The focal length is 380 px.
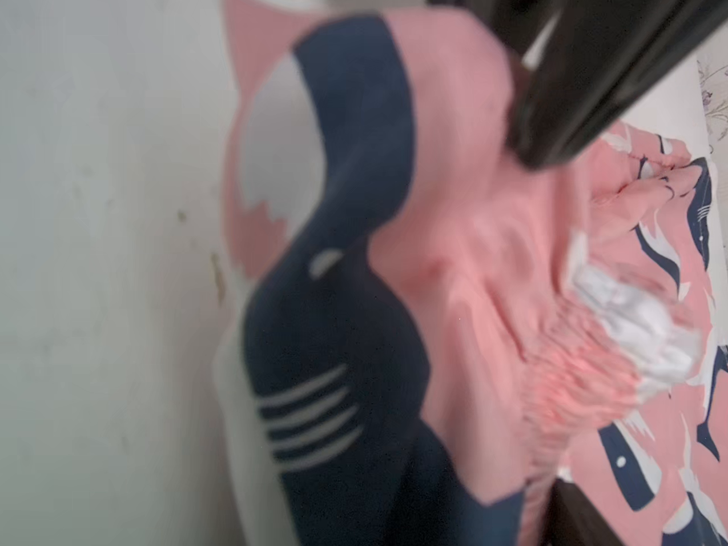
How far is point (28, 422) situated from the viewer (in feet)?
0.241

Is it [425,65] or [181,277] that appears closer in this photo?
[425,65]

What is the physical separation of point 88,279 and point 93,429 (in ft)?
0.082

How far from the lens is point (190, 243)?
8.9cm

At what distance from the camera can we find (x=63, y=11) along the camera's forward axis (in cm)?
8.1

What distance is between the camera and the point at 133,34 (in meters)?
0.087

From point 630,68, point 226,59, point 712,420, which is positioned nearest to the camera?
point 630,68

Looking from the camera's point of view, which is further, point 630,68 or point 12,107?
point 12,107

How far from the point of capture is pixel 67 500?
2.97 inches

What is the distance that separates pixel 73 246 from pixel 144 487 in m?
0.043

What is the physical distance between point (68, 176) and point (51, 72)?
0.056ft

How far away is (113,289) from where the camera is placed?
0.081 m

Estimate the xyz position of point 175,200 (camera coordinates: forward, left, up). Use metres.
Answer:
(0.088, 0.037, 0.014)

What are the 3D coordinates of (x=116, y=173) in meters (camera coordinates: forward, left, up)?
(0.083, 0.045, 0.017)

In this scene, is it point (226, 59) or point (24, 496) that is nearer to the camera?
point (24, 496)

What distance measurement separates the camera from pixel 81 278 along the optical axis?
7.9cm

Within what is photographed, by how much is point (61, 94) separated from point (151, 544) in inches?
3.09

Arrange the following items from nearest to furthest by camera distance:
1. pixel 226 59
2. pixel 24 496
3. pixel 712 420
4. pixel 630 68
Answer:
pixel 630 68
pixel 24 496
pixel 226 59
pixel 712 420

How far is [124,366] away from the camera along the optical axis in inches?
3.19

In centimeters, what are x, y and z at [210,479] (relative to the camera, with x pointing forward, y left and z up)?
(8.8, 3.1, -4.1)

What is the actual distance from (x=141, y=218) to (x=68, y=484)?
4.5 centimetres

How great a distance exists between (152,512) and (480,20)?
0.339 feet

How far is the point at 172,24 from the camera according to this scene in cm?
9.1
